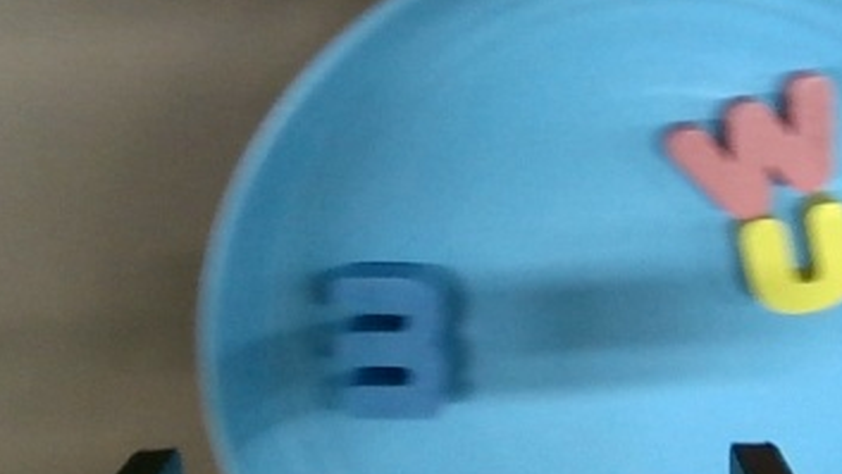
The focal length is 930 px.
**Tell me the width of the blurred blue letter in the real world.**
0.026 meters

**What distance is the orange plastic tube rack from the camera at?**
no orange plastic tube rack in view

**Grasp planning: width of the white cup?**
white cup not visible

